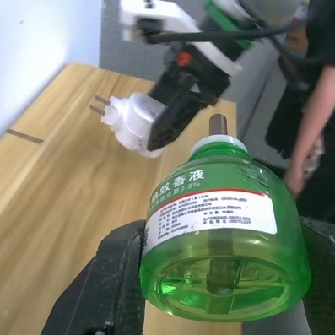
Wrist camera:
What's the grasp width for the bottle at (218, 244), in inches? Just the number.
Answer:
1.9
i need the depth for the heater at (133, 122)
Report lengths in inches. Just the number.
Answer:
12.2
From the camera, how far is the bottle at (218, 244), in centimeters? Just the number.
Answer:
7.2
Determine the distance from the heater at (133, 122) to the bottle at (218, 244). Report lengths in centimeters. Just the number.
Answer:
25.9
